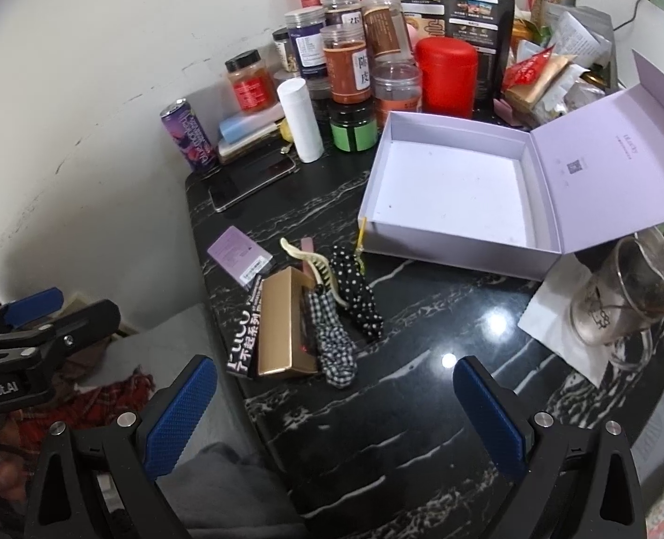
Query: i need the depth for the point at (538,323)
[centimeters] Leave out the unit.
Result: 24.6
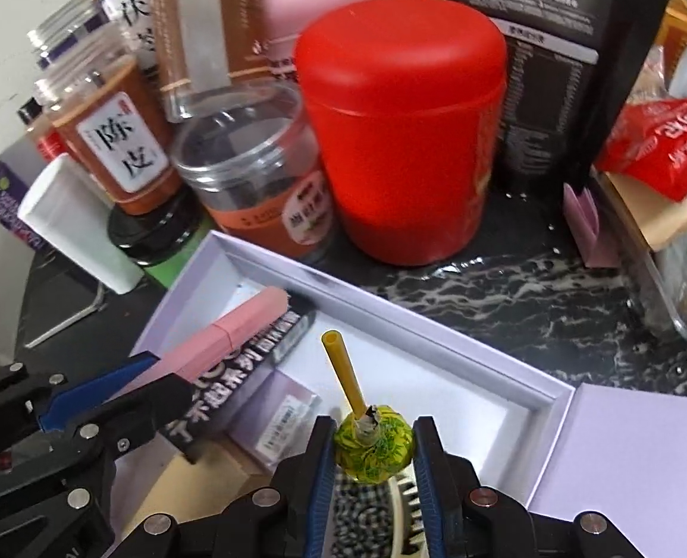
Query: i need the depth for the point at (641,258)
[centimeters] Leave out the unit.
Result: 17.3
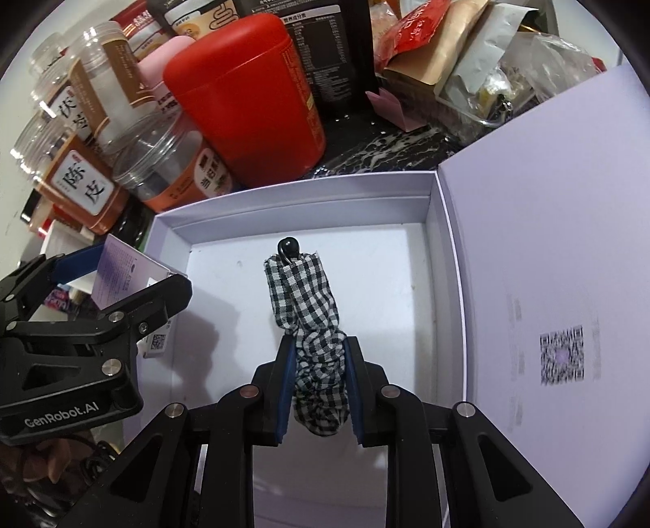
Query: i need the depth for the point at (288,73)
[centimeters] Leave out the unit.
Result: 13.3
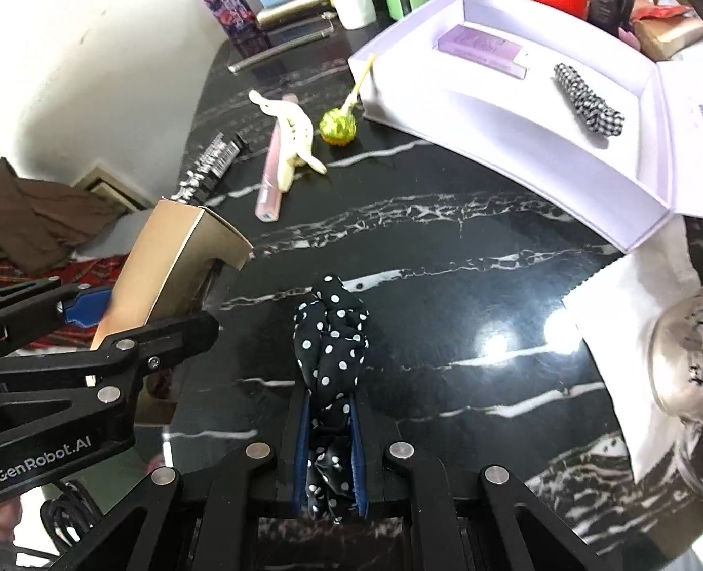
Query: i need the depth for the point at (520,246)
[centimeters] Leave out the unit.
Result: 16.8
